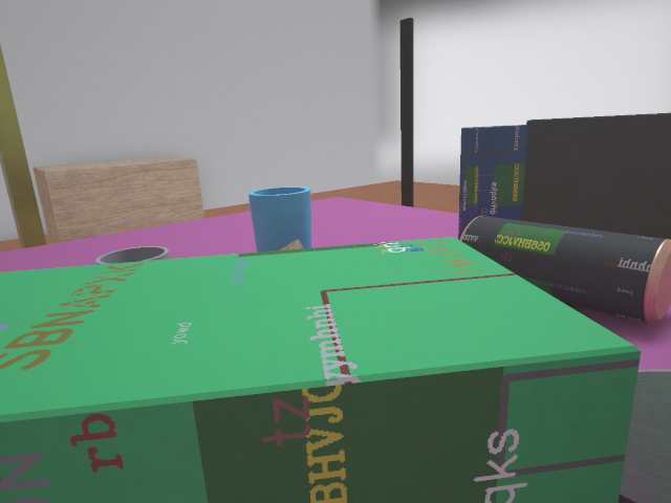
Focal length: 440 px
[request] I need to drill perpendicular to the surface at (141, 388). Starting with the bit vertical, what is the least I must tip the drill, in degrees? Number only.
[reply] 0
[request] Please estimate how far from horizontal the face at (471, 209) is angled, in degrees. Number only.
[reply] 90
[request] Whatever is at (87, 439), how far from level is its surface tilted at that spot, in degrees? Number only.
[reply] 90
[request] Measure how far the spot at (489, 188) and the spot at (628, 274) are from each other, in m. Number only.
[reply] 0.19
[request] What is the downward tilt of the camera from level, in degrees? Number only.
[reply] 15
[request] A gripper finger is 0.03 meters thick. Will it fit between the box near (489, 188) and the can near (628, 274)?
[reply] yes
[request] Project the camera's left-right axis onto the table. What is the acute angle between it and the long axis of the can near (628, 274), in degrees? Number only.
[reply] 49
